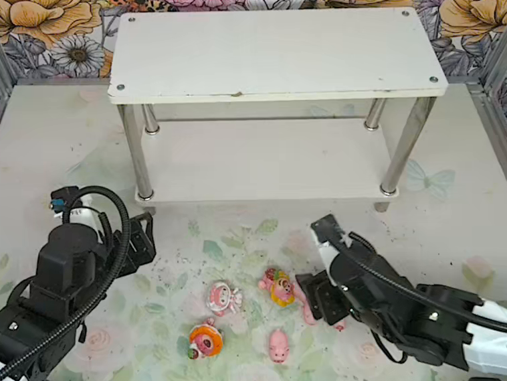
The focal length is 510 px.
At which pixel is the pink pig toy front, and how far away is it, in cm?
(279, 345), 82.3 cm
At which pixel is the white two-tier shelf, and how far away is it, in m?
(310, 105), 1.170 m
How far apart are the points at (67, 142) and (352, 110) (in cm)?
64.8
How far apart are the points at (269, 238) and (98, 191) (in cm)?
43.0
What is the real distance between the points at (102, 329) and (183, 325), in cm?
13.8
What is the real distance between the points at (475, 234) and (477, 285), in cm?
10.3
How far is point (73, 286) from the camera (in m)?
0.59
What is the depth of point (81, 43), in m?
1.18
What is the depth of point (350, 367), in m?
0.82
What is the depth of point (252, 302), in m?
0.89
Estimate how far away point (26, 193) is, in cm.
101.9
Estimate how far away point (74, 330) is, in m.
0.58
